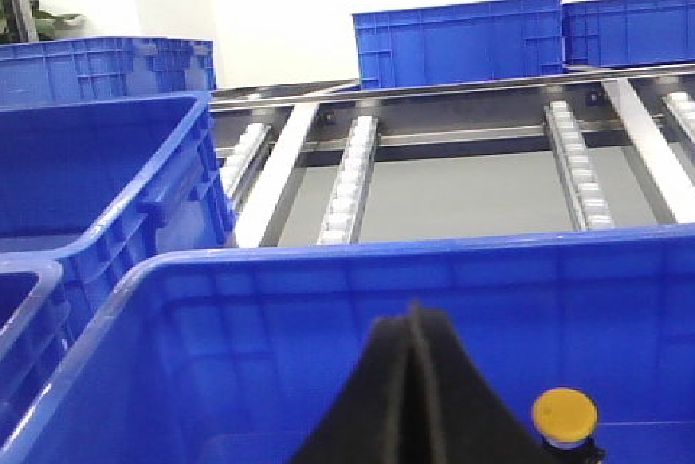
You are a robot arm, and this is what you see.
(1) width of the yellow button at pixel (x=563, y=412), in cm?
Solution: Approximately 3.9 centimetres.
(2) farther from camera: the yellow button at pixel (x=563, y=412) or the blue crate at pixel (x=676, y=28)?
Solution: The blue crate is deeper.
